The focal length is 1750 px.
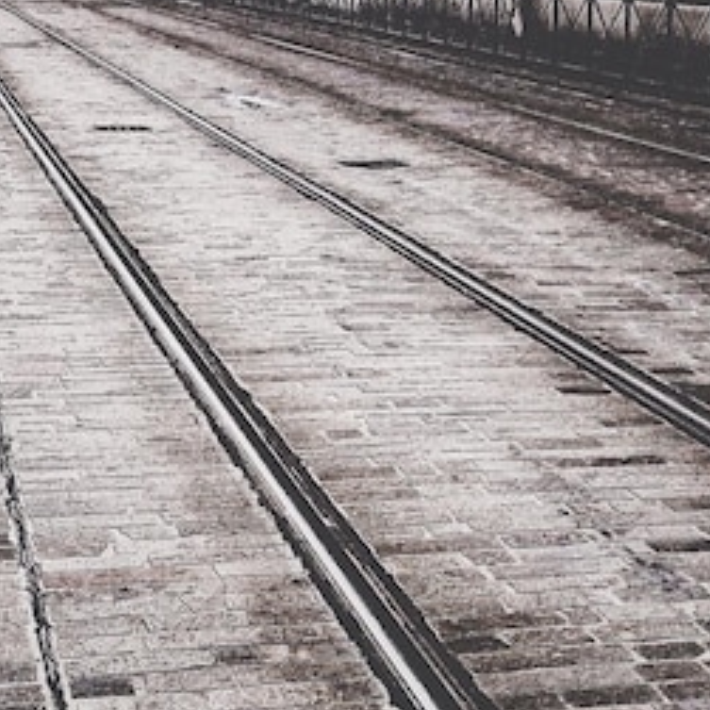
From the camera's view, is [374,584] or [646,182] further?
[646,182]

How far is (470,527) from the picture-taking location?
493 cm

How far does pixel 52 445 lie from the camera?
561 centimetres

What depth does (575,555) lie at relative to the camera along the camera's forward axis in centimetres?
473

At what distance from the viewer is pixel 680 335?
24.2ft

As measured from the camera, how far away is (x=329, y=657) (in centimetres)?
406

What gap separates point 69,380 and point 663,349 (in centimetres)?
239

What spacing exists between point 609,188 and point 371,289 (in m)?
3.84

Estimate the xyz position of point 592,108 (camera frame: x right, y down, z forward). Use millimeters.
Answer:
(2275, -2354, 16668)

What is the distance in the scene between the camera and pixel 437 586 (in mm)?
4499

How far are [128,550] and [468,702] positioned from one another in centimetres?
124

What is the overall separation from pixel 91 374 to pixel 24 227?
3.32 meters

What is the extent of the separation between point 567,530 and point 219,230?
16.5 feet

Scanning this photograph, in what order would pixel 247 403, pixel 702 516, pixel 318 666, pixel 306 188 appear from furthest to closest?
pixel 306 188
pixel 247 403
pixel 702 516
pixel 318 666

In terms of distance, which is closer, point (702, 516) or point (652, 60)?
point (702, 516)

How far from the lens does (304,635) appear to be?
4.18 m

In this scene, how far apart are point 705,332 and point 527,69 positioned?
14280 millimetres

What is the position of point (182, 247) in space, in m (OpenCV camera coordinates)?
(-0.90, -0.56, 9.13)

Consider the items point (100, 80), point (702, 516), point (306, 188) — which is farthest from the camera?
point (100, 80)

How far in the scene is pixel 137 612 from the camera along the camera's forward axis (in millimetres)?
4293

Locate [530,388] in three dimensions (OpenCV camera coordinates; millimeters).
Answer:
(638, 119, 6448)

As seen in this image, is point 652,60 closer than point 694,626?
No

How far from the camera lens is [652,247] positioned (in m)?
9.38
